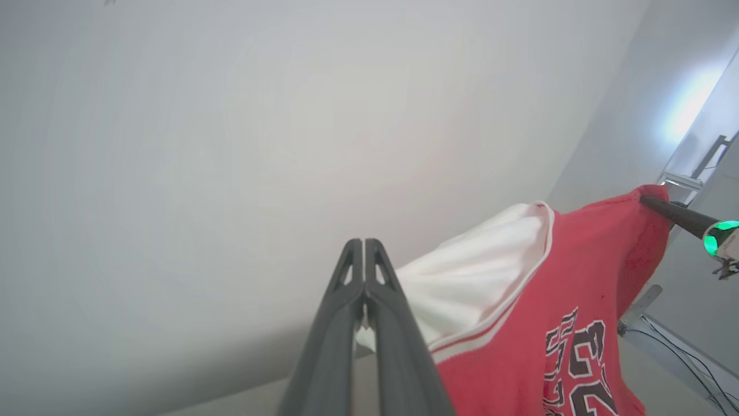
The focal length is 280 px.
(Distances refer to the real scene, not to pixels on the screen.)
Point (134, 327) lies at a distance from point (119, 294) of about 4.7 cm.
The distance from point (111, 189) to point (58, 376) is 23.3 cm.
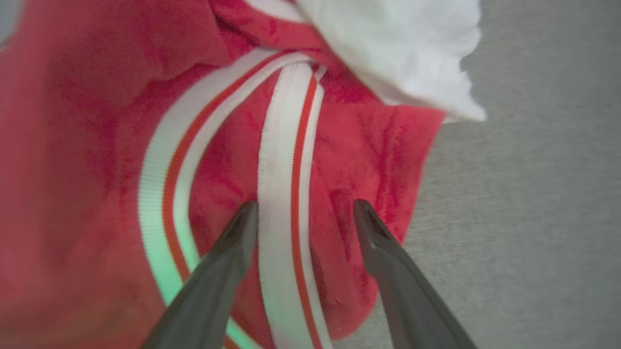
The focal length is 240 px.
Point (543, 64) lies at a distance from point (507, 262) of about 12.4 cm.
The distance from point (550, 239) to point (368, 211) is 10.9 cm.
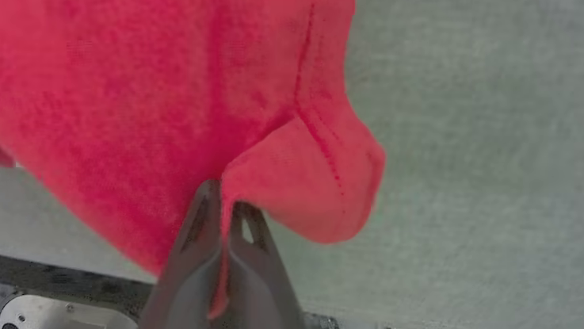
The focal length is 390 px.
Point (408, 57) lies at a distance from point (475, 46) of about 2.0 cm.
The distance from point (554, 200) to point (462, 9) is 7.4 cm.
